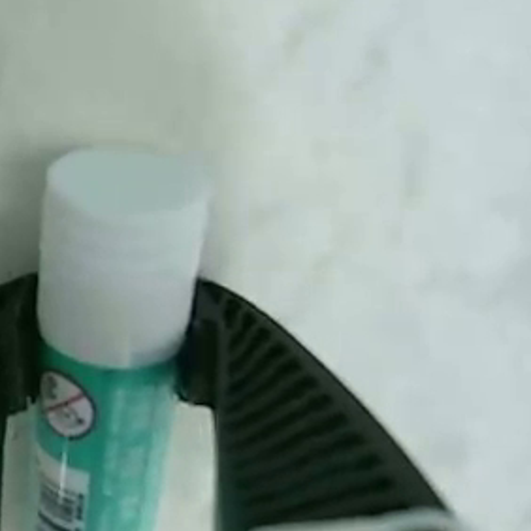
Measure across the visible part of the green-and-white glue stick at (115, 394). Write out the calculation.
Physical span ~ 2.0 cm
Edge pixels: (41, 387), (174, 401)
Span in pixels = sqrt((174 - 41)**2 + (401 - 387)**2) = 134 px
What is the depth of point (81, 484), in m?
0.127
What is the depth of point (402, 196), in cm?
14.2
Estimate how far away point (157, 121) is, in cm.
13.5
